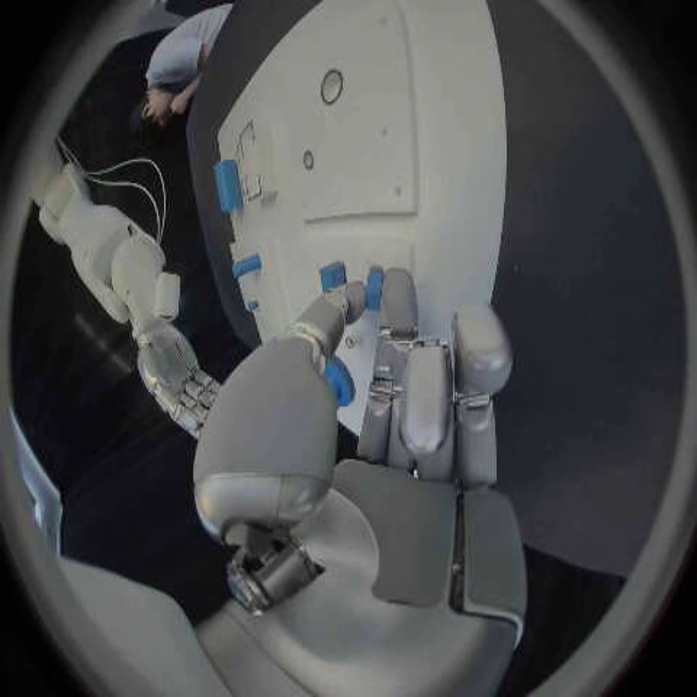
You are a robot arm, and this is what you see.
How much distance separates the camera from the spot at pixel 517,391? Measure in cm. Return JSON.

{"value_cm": 10.7}

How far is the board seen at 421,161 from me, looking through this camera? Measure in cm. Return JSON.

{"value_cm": 9.1}

